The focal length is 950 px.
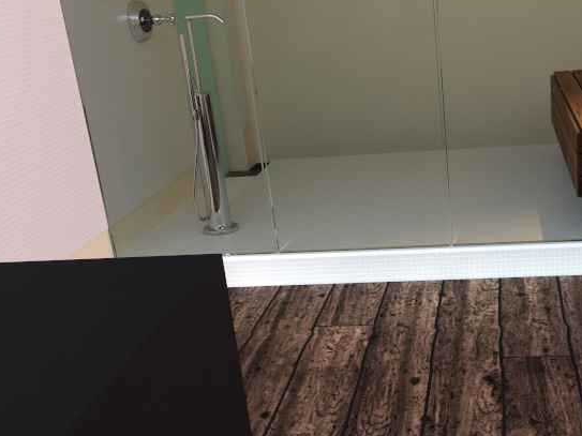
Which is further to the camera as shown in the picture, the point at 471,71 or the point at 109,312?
the point at 471,71

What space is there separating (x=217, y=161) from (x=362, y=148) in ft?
1.84

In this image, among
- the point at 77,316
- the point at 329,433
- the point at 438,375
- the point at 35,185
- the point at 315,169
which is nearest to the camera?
the point at 77,316

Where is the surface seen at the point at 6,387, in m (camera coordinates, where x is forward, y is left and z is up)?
(1.08, 0.32, -0.19)

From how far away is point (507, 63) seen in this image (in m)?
3.34

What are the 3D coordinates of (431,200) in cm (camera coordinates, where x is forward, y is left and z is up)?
(354, -53, 6)

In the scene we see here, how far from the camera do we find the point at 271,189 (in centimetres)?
365

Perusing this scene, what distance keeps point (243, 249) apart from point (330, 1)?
1.00 m

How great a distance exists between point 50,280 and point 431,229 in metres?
2.30

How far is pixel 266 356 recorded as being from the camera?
3070 millimetres

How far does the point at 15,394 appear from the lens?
1.05 meters

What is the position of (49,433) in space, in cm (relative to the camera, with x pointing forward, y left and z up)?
(95, 24, -22)

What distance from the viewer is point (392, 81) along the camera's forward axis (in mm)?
3434

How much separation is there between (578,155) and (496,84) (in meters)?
0.39

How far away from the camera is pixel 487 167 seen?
346 centimetres

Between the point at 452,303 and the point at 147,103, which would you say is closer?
the point at 452,303

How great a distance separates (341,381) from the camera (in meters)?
2.81

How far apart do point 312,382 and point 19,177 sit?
1.19m

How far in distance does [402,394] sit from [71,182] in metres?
1.55

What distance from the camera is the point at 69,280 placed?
4.75ft

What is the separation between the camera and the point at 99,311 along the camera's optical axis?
1295 millimetres

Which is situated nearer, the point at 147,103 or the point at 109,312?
the point at 109,312

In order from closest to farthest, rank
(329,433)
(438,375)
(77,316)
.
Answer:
(77,316), (329,433), (438,375)
